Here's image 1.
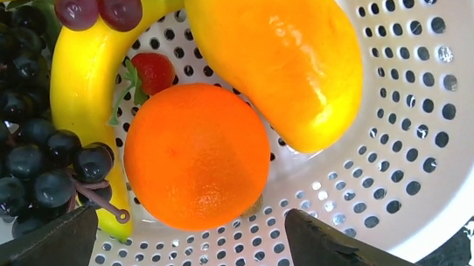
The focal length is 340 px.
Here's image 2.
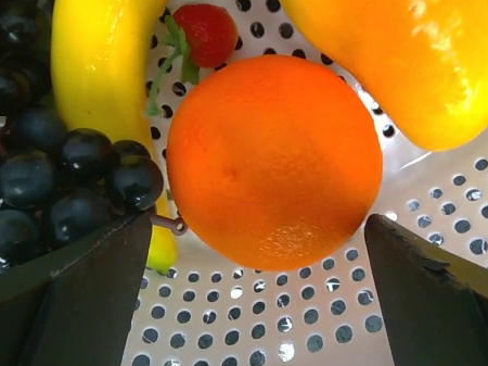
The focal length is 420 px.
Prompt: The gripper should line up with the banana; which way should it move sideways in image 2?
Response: left

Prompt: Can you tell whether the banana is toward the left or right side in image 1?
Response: left

